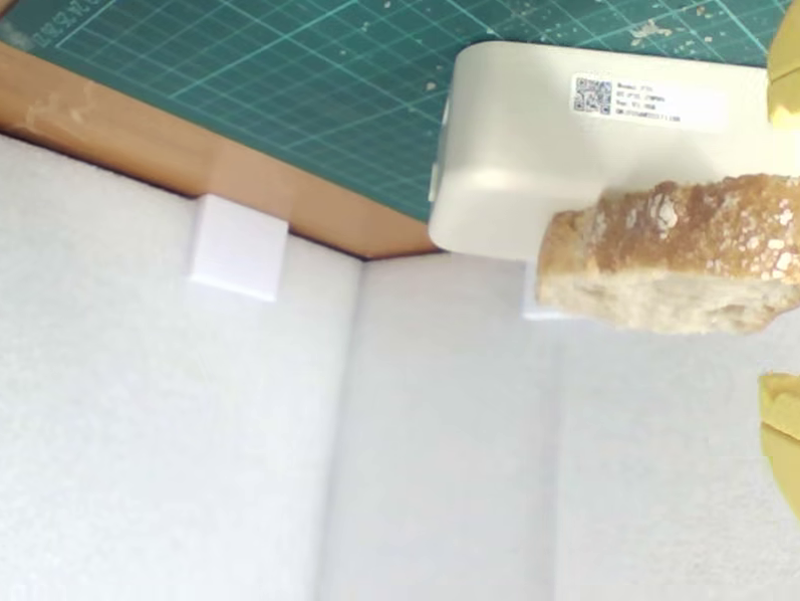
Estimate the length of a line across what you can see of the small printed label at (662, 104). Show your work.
True size: about 5.8 cm
Edges: (572, 93), (723, 112)
Size in the image = sqrt((723 - 572)^2 + (112 - 93)^2) = 152 px
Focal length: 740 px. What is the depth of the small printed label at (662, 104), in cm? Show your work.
Depth = focal length * true size / size in the image = 740 * 5.8 / 152 = 28.2 cm
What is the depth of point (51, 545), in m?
0.48
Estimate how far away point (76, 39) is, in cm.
35.6
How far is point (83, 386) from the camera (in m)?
0.51
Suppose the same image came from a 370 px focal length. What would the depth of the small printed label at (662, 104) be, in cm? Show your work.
Depth = focal length * true size / size in the image = 370 * 5.8 / 152 = 14.1 cm
